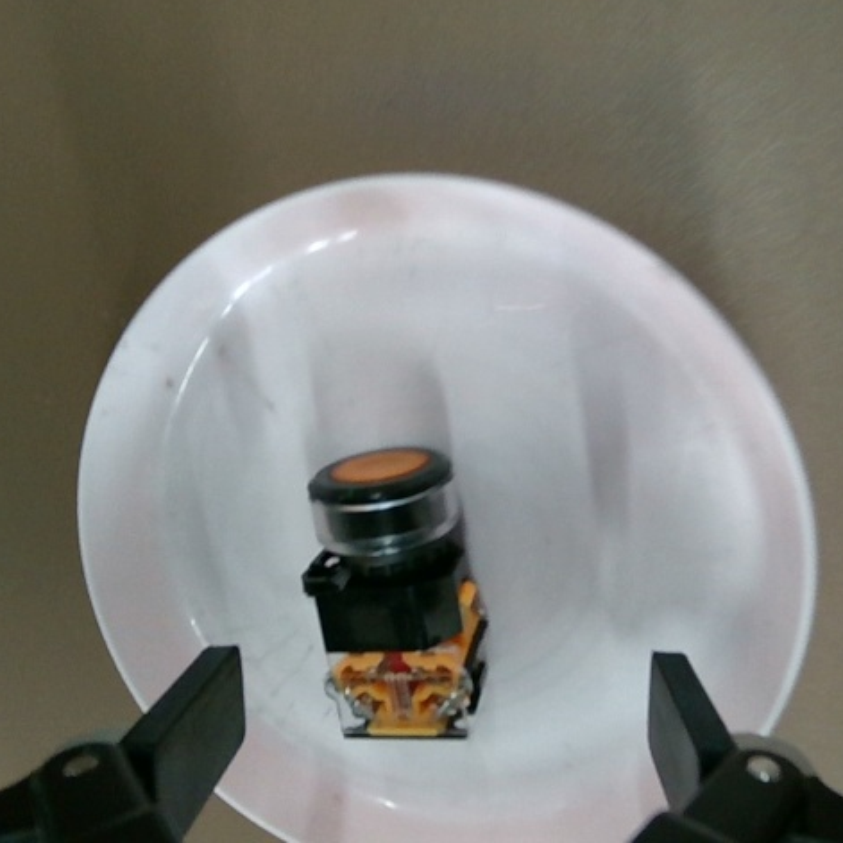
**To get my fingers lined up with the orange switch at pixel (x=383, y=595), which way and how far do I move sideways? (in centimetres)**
left: 1.6 cm

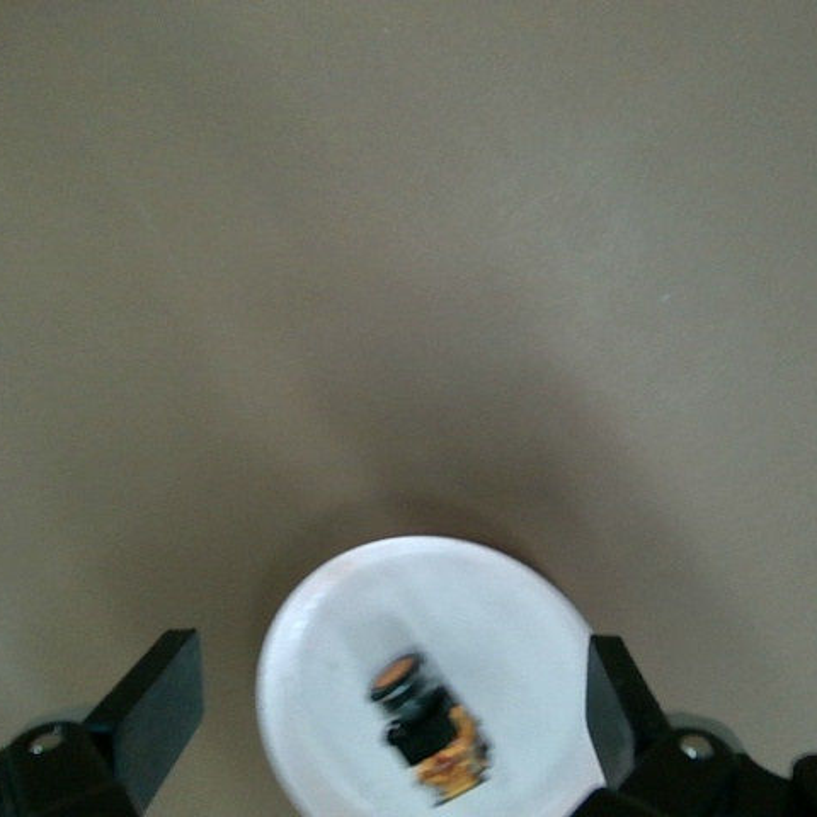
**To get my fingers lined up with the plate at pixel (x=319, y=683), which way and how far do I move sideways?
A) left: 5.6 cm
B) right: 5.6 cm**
A) left: 5.6 cm

